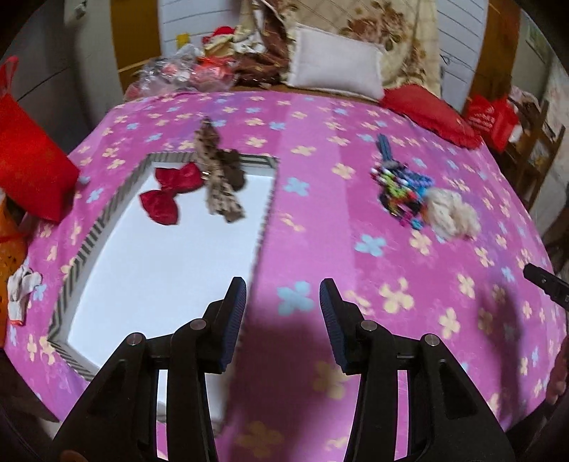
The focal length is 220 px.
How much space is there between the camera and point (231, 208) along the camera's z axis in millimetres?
250

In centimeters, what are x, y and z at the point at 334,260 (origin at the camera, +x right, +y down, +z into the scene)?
(6.0, 3.2, 24.3)

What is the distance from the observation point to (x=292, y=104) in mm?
521

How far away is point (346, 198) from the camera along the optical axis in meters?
0.304

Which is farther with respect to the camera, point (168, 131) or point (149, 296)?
point (168, 131)

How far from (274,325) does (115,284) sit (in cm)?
19.3

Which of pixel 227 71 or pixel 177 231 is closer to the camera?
pixel 177 231

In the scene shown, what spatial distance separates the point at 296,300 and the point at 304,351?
5.2cm

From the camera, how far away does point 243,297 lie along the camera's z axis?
0.354 feet

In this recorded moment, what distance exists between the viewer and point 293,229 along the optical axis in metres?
0.265

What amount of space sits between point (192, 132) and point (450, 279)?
0.541 meters

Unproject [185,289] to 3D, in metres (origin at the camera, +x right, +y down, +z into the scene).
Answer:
(-0.101, 0.060, 0.209)

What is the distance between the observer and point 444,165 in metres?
0.408

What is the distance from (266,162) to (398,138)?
1.225 ft

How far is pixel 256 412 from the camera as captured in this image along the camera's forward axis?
14.3 centimetres

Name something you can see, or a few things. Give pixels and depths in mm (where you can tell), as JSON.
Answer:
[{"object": "brown scrunchie", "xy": [233, 171], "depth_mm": 275}, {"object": "orange basket", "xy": [11, 249]}, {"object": "leopard bow", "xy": [217, 178], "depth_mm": 262}, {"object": "cream scrunchie", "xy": [452, 213], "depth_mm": 272}, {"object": "red bow", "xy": [167, 195], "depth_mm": 266}, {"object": "red bag", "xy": [32, 171]}]

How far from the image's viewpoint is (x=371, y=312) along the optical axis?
20.6 cm
